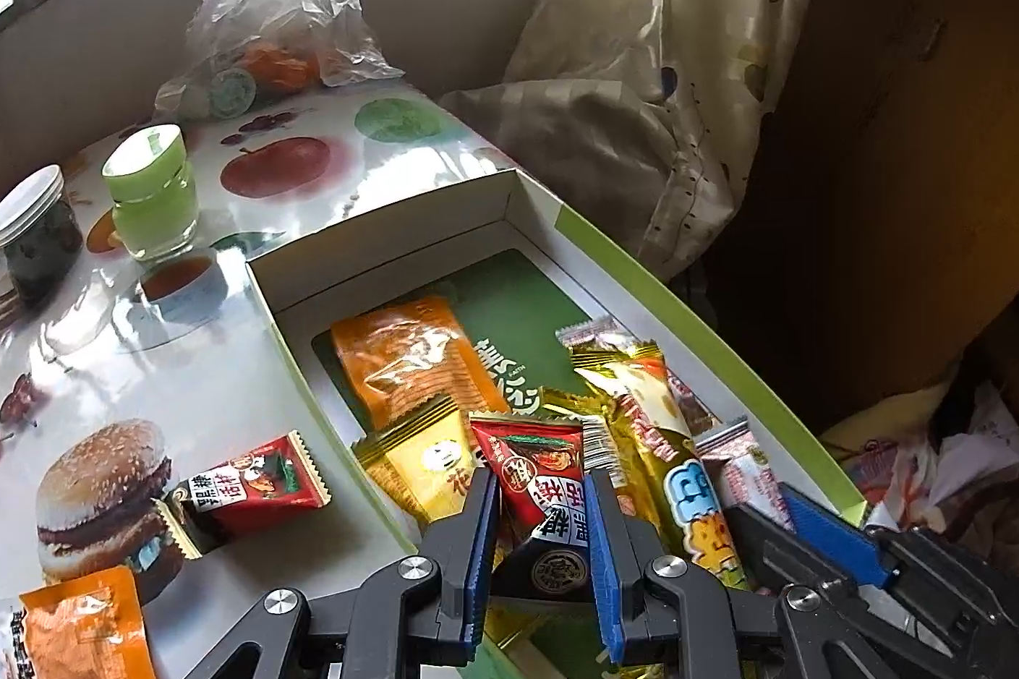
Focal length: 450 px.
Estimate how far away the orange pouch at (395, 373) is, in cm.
17.7
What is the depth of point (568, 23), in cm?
48.6
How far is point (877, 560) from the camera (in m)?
0.106
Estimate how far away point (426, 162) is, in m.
0.276
